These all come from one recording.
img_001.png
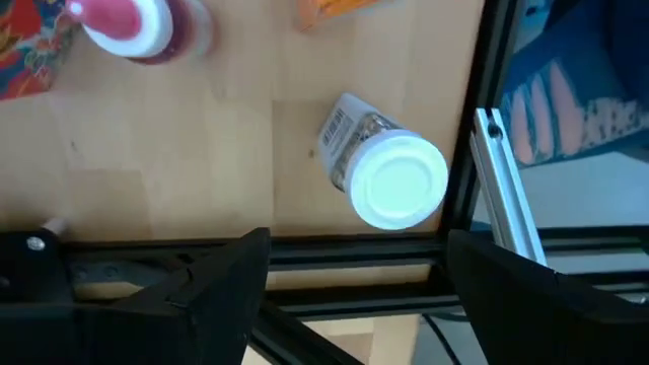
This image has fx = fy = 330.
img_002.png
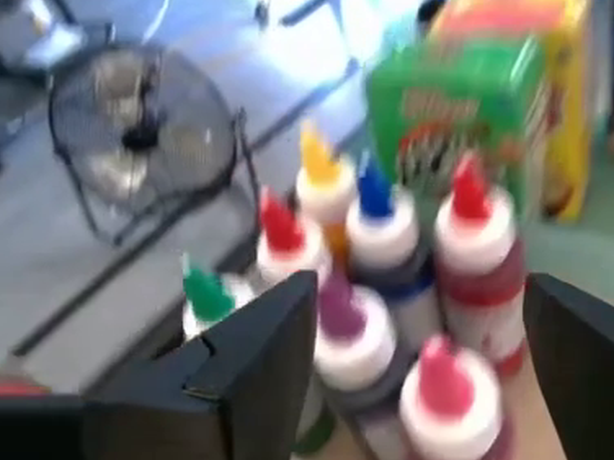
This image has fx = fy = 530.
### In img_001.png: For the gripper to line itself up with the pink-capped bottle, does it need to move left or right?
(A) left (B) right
A

